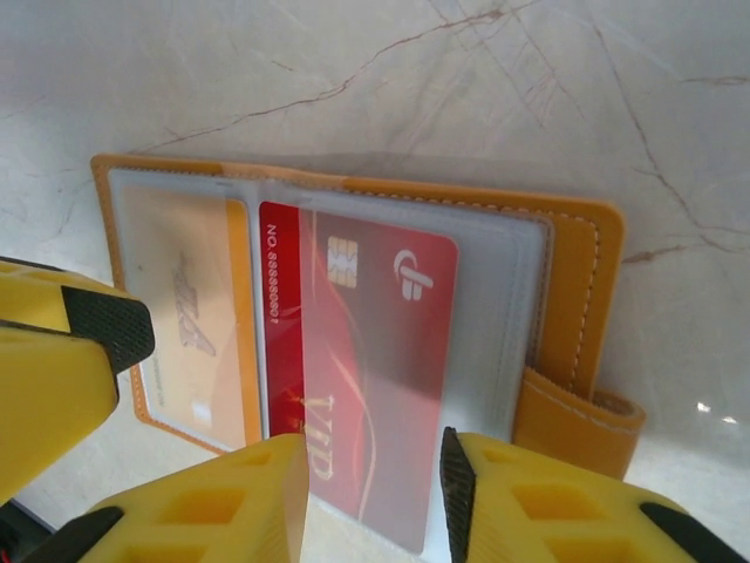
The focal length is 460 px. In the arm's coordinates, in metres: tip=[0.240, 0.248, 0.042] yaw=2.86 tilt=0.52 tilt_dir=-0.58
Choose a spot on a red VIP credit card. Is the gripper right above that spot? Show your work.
Red VIP credit card: pixel (363, 364)
Spot straight below the gripper: (412, 413)
Error right in the picture ≈ -0.014 m
Error up in the picture ≈ 0.009 m
Picture right, in the arm's axes = (cos(yaw), sin(yaw)) = (cos(2.86), sin(2.86)) = (-0.961, 0.278)
Picture up, in the arm's axes = (-sin(yaw), cos(yaw)) = (-0.278, -0.961)
Move = error right * picture right + error up * picture up = -0.014 * (-0.961, 0.278) + 0.009 * (-0.278, -0.961) = (0.011, -0.013) m
Goal = tip + move = (0.240, 0.248) + (0.011, -0.013) = (0.251, 0.235) m
Distance to move = sqrt(0.011^2 + (-0.013)^2) = 0.017 m
Lined up (within 0.02 m)? 0.017 < 0.02, so yes
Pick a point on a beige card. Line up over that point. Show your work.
Beige card: pixel (182, 305)
Spot straight below the gripper: (412, 413)
Error right in the picture ≈ -0.082 m
Error up in the picture ≈ 0.012 m
Picture right, in the arm's axes = (cos(yaw), sin(yaw)) = (cos(2.86), sin(2.86)) = (-0.961, 0.278)
Picture up, in the arm's axes = (-sin(yaw), cos(yaw)) = (-0.278, -0.961)
Move = error right * picture right + error up * picture up = -0.082 * (-0.961, 0.278) + 0.012 * (-0.278, -0.961) = (0.075, -0.034) m
Goal = tip + move = (0.240, 0.248) + (0.075, -0.034) = (0.315, 0.214) m
Distance to move = sqrt(0.075^2 + (-0.034)^2) = 0.082 m
Lined up before the move (within 0.02 m)? 0.082 >= 0.02, so no
